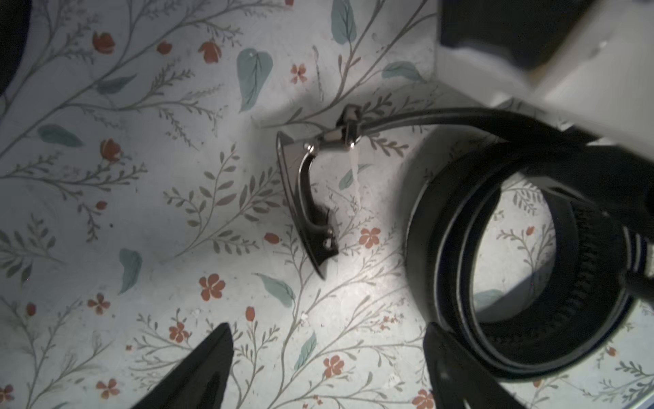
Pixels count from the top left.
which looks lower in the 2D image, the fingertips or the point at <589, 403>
In the 2D image, the point at <589, 403> appears lower than the fingertips.
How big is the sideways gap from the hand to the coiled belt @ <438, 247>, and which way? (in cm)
The TCP must translate sideways to align with the coiled belt @ <438, 247>, by 5.9 centimeters to the right.
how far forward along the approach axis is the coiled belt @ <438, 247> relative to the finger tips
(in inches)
The forward distance from the fingertips along the gripper's axis to the coiled belt @ <438, 247> is 1.4 inches.
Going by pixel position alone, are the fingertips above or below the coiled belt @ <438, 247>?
The fingertips appear below the coiled belt @ <438, 247> in the frame.
